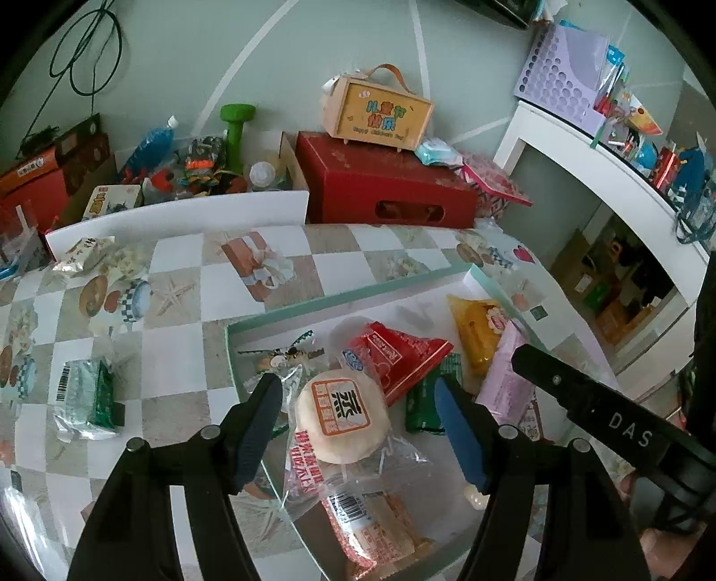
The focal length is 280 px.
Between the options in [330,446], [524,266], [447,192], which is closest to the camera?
[330,446]

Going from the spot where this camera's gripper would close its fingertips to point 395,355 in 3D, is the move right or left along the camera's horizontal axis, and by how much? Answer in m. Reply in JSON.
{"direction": "right", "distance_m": 0.027}

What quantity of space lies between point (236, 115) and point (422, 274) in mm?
452

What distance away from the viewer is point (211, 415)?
175 millimetres

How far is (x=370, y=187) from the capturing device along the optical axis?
16.24 inches

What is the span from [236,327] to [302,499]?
0.138m

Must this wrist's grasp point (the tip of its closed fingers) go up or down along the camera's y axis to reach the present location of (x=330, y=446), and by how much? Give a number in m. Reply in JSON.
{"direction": "down", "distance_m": 0.031}

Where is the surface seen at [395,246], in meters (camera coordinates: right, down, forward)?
(0.050, -0.079, 0.349)

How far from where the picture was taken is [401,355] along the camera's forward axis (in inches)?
7.36

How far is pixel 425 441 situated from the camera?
0.197 metres

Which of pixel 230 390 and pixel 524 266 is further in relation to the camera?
pixel 524 266

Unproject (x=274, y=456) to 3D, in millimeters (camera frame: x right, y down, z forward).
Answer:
(-57, 102, 164)

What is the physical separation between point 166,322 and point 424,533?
0.277m

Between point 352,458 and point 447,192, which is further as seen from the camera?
point 447,192

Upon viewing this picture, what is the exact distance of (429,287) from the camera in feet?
1.002

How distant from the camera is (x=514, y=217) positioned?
960 mm

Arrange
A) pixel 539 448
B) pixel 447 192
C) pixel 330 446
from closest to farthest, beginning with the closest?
pixel 539 448
pixel 330 446
pixel 447 192

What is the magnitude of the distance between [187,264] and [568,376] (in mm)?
327

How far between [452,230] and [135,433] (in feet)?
1.581

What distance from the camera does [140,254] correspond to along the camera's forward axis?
0.771ft

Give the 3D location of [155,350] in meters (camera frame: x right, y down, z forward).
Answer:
(-0.175, 0.037, 0.190)

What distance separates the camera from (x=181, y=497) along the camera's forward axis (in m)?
0.127

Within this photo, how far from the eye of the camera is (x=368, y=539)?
0.114 m

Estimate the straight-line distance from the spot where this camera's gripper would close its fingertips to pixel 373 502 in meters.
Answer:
0.079

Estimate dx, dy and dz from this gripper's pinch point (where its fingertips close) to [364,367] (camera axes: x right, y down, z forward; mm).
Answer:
(5, 2, 37)

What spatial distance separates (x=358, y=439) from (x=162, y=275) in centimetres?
24.8

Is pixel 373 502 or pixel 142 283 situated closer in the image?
pixel 373 502
